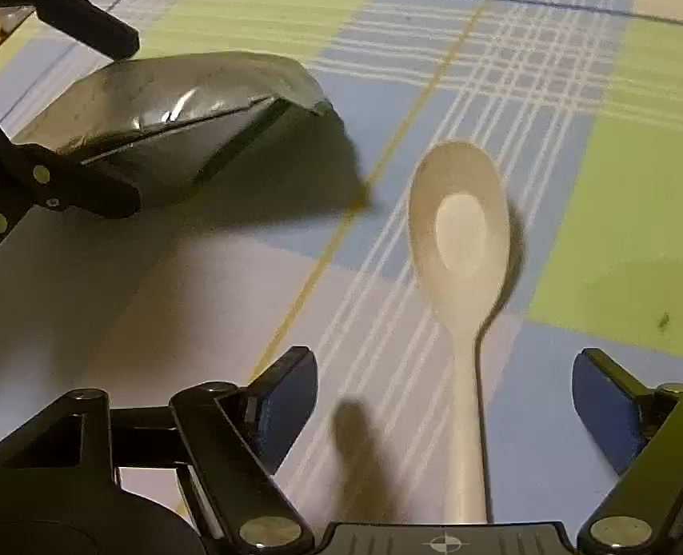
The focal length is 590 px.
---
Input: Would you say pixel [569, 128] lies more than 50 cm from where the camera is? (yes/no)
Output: No.
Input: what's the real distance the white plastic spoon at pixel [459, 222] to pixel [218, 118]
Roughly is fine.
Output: 9 cm.
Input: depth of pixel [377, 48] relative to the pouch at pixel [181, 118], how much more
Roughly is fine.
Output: 8 cm.
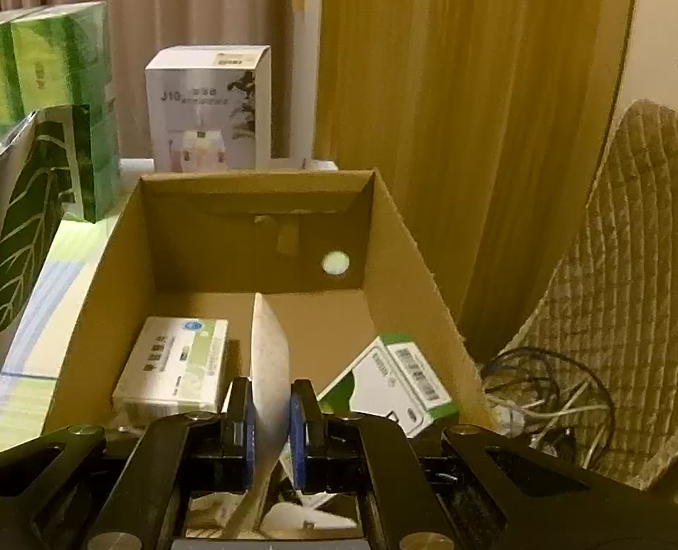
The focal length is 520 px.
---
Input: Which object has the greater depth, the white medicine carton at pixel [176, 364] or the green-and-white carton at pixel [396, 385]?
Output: The white medicine carton.
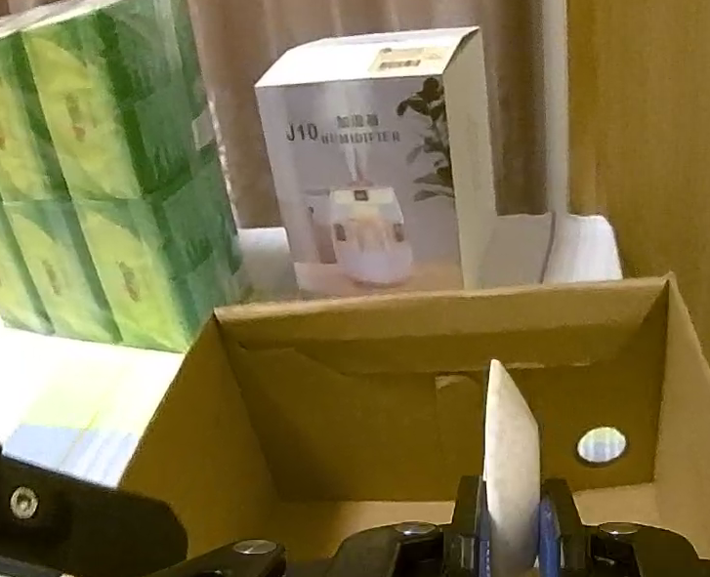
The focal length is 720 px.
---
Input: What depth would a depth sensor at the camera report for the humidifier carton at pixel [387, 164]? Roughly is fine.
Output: 48 cm.
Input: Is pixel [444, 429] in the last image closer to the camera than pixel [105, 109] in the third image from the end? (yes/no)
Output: No.
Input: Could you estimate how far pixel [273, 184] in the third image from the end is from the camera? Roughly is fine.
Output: 25 cm.
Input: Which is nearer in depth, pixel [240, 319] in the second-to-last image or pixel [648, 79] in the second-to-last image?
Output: Pixel [240, 319] in the second-to-last image.
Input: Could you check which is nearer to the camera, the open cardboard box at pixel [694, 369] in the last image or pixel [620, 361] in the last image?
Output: The open cardboard box at pixel [694, 369] in the last image.
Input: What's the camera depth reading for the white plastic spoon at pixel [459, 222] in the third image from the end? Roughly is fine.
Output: 20 cm.
